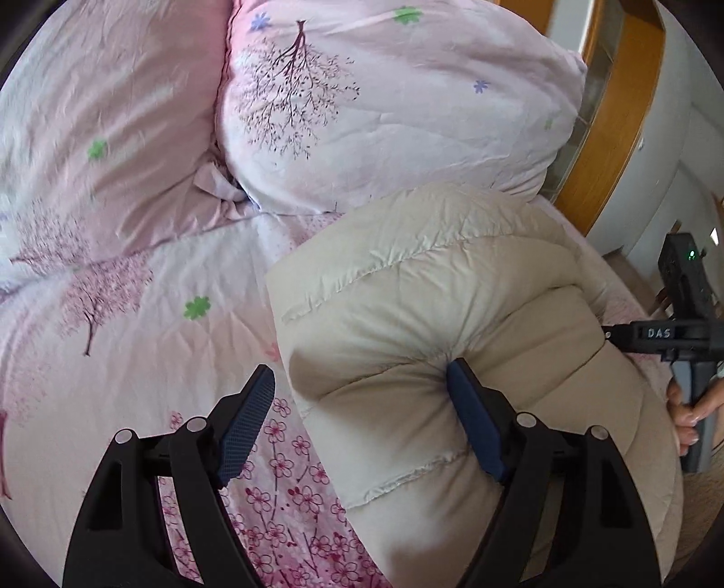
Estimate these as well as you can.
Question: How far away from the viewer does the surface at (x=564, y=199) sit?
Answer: 1284mm

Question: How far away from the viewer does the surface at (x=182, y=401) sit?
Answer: 143mm

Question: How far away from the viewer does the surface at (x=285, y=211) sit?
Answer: 283mm

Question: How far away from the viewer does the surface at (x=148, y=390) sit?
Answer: 139mm

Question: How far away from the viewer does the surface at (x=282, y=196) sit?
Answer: 268mm

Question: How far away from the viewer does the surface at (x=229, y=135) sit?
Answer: 225mm

